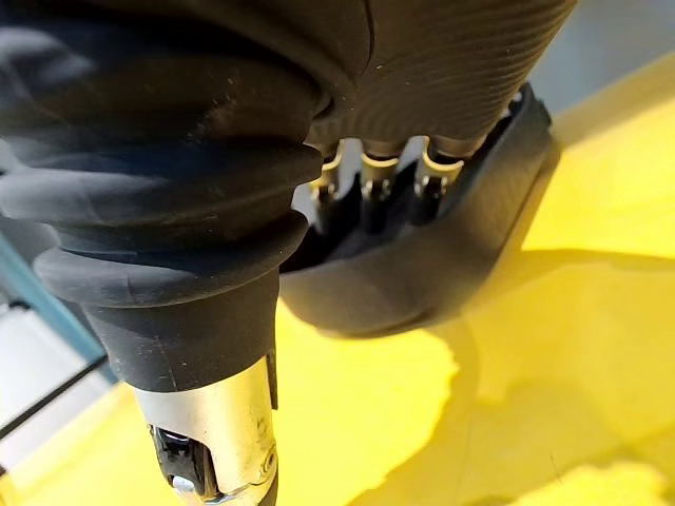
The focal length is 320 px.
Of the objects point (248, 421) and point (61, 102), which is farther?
point (248, 421)

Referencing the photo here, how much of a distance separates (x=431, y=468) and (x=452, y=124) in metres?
0.11

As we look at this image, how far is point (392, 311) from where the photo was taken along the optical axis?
155 mm

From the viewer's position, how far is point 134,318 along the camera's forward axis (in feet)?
0.18

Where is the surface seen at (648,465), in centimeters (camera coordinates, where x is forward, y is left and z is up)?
(7.7, -7.9, -5.0)

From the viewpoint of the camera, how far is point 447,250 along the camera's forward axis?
14.7cm

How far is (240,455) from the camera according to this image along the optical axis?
0.259 ft

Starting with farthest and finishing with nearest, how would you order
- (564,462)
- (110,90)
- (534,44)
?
(564,462), (534,44), (110,90)

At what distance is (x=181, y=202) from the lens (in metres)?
0.05

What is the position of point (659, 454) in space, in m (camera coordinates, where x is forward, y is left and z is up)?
(0.077, -0.083, -0.047)

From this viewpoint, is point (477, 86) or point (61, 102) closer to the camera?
point (61, 102)

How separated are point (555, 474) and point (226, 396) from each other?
9.1cm

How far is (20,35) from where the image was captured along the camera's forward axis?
3.6cm

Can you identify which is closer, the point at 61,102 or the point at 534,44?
the point at 61,102

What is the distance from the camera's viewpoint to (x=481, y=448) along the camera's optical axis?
0.342 feet

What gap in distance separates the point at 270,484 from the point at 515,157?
7.35 inches

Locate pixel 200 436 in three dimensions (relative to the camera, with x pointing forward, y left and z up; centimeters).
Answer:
(7.3, 2.9, -3.9)

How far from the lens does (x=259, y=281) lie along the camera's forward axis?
0.204 feet

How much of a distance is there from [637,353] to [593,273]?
0.04 metres

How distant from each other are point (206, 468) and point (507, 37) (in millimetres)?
111

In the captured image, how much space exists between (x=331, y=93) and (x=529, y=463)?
113 millimetres

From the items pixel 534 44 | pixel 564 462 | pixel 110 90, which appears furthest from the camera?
pixel 564 462

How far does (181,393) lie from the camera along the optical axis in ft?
0.22
